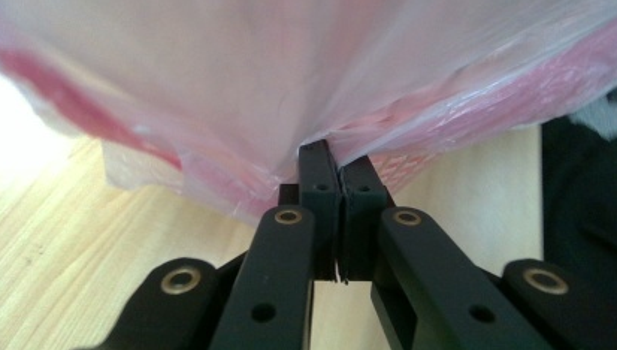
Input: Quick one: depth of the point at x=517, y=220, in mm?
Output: 267 mm.
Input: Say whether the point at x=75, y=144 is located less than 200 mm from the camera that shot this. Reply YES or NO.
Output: NO.
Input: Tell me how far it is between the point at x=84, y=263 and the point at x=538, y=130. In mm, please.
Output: 407 mm.
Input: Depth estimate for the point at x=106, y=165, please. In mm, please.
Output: 266 mm.
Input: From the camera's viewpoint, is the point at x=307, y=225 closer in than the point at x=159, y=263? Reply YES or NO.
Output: YES.
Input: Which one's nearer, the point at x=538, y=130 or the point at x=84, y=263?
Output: The point at x=84, y=263.
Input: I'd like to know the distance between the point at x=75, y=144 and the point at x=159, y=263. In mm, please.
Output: 137 mm.
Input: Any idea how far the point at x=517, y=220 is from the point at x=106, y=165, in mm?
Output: 342 mm.
